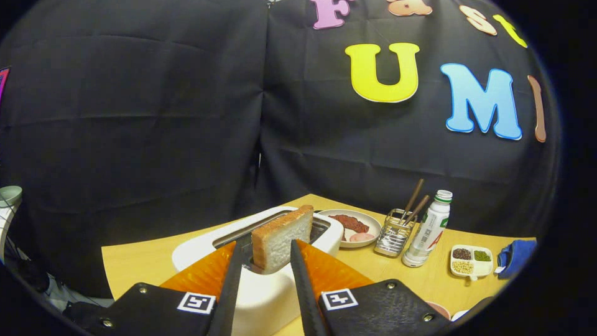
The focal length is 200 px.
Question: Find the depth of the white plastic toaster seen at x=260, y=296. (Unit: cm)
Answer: 12.7

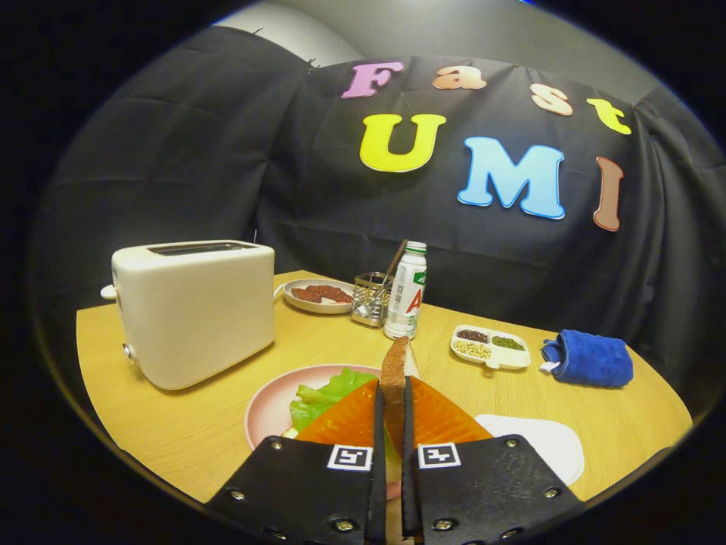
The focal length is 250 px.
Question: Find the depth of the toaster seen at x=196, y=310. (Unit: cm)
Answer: 22.8

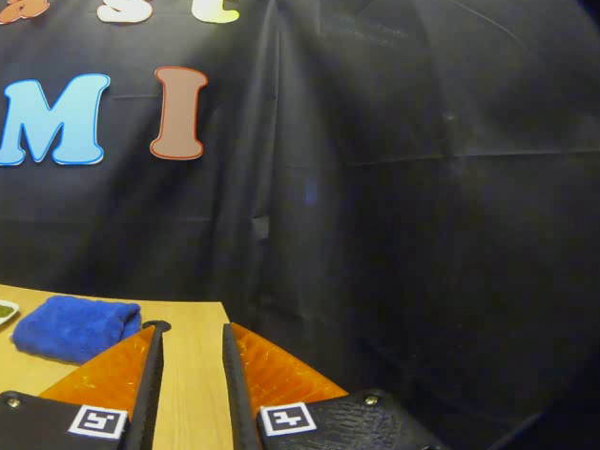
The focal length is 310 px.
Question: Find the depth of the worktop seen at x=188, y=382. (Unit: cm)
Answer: 37.3

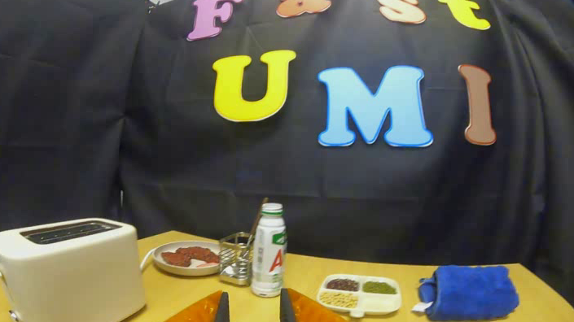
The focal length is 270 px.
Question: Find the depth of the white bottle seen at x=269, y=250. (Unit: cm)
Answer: 45.2

